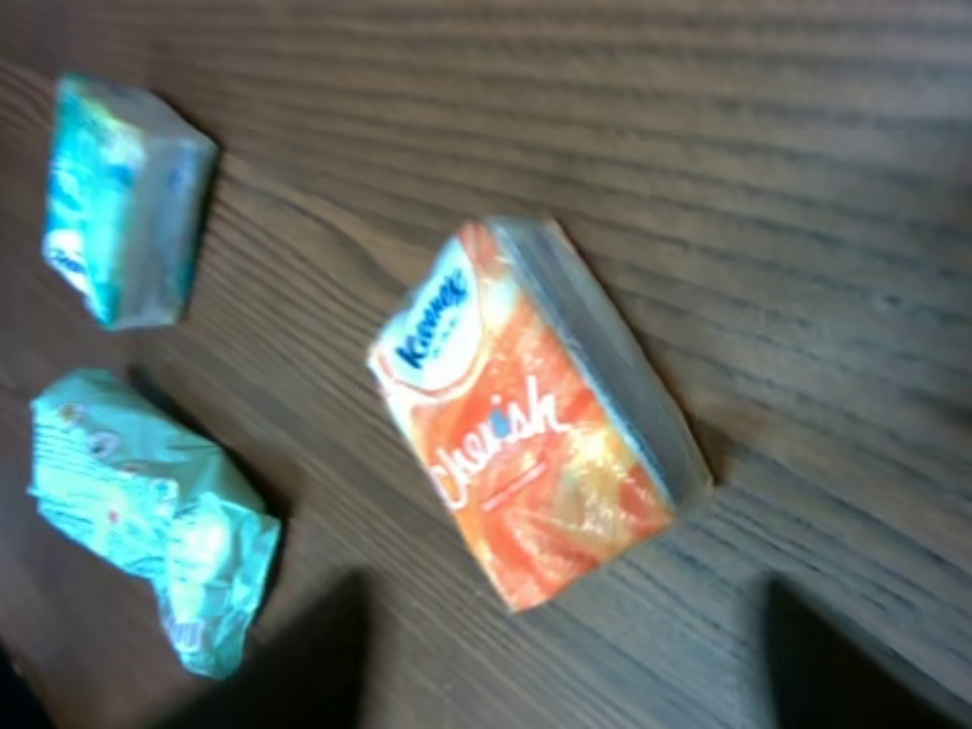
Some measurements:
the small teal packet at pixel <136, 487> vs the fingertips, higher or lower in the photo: Higher.
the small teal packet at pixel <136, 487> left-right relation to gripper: Left.
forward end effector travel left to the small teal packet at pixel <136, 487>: 119 mm.
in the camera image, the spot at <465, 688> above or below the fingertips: Below.
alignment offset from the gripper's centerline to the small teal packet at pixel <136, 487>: Left by 158 mm and down by 66 mm.
